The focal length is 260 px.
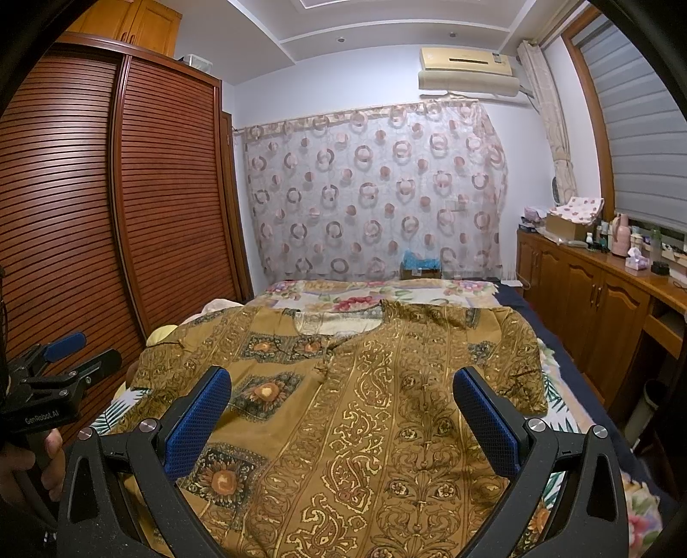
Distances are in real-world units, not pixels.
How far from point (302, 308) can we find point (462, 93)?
2.041 metres

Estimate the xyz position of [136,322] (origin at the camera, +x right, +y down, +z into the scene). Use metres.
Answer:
(-0.819, 0.120, 0.810)

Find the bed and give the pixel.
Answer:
(571,369)

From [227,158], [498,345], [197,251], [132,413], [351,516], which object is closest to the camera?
[351,516]

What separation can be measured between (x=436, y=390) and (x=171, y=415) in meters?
0.277

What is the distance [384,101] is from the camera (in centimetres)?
172.0

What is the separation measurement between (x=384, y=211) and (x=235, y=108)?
1795mm

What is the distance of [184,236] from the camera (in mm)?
1064

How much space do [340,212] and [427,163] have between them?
0.816 meters

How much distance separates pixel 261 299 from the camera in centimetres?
138.5

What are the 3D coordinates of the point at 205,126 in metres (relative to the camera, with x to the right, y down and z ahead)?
(-0.746, -0.889, 1.080)

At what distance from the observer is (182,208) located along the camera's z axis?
1030 mm

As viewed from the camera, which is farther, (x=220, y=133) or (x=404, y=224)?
(x=404, y=224)

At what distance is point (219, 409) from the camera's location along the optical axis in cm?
9.7

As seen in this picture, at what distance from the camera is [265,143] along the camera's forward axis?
2032 millimetres

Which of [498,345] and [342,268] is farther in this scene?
[342,268]

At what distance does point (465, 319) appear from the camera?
0.448m

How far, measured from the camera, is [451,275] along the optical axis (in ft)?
6.640
